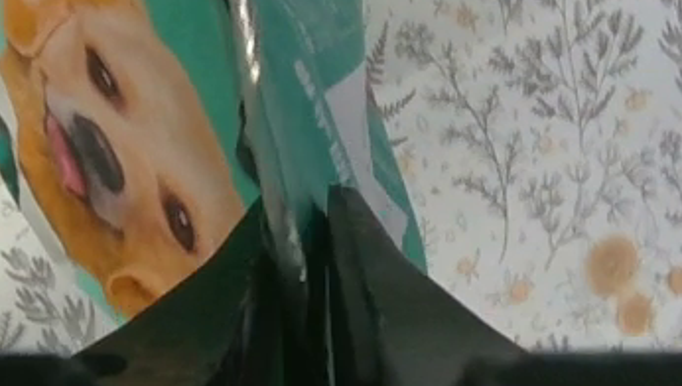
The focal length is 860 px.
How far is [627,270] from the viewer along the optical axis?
570mm

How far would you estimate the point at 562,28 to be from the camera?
51.6cm

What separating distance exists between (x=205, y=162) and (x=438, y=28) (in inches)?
13.65

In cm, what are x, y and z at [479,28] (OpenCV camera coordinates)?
(8.2, -9.8, 50.0)

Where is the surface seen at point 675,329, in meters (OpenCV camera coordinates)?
(0.224, 0.090, 0.592)

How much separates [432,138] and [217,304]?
0.425 metres

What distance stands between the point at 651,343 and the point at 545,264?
10.3 centimetres

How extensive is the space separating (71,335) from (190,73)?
35.3 centimetres

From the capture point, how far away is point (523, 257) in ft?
1.790

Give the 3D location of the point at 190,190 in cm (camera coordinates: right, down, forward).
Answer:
(-3.2, -0.1, 18.0)

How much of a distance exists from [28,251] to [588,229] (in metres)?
0.339

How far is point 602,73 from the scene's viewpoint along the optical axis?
20.89 inches

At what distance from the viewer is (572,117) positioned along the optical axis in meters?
0.532

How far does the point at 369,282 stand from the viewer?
9.9 centimetres

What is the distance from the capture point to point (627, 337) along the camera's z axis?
22.93 inches

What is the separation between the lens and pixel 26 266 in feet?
1.510

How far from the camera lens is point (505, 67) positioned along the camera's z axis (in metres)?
0.511

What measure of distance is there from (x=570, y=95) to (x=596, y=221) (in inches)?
3.35
